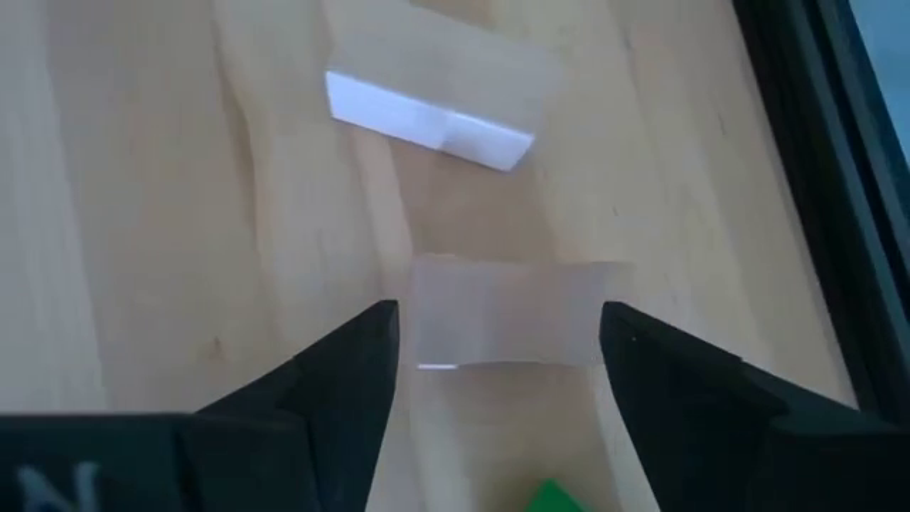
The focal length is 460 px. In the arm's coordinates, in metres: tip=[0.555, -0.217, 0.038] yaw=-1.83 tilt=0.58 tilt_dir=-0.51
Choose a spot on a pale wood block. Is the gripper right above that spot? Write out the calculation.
Pale wood block: at (499, 313)
Going straight down, the gripper lands at: (466, 334)
Error right in the image: about 0.012 m
Error up in the image: about 0.007 m
Image right, in the arm's axes = (cos(yaw), sin(yaw)) = (cos(-1.83), sin(-1.83)) = (-0.256, -0.967)
Image up, in the arm's axes = (-sin(yaw), cos(yaw)) = (0.967, -0.256)
Move = error right * image right + error up * image up = 0.012 * (-0.256, -0.967) + 0.007 * (0.967, -0.256) = (0.004, -0.013) m
New position = tip + move = (0.555, -0.217) + (0.004, -0.013) = (0.559, -0.230) m
Length of the move = sqrt(0.004^2 + (-0.013)^2) = 0.014 m
Lined up (within 0.02 m)? 0.014 < 0.02, so yes
